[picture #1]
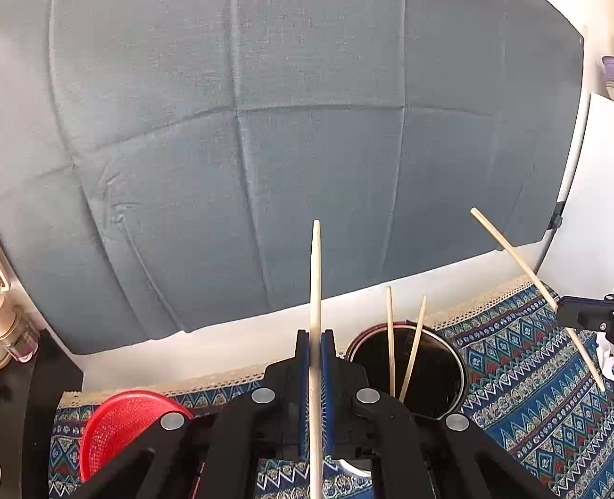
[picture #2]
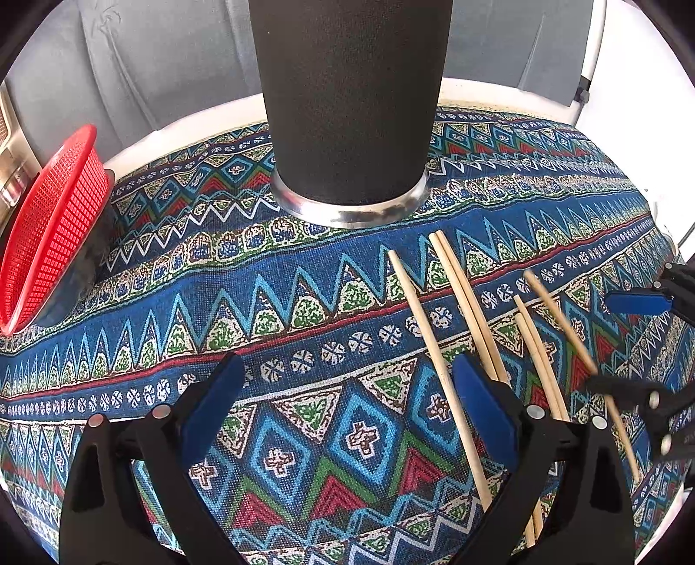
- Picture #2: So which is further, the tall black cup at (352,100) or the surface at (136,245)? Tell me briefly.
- It would be the surface at (136,245).
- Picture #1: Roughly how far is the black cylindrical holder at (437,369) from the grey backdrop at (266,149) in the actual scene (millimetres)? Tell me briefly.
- Close to 290 mm.
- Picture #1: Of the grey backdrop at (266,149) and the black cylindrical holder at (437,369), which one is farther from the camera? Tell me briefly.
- The grey backdrop sits farther back.
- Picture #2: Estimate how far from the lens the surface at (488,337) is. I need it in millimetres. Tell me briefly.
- Close to 119 mm.
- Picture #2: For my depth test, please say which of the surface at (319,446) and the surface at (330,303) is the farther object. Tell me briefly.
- the surface at (330,303)
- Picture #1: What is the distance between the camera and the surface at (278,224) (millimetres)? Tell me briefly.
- That's 374 mm.
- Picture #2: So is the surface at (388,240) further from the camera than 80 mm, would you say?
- Yes
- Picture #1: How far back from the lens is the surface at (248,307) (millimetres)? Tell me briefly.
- Close to 443 mm.
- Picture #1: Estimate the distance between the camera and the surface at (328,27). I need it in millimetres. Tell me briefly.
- The camera is 251 mm from the surface at (328,27).
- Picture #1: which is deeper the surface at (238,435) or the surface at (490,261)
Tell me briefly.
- The surface at (490,261).
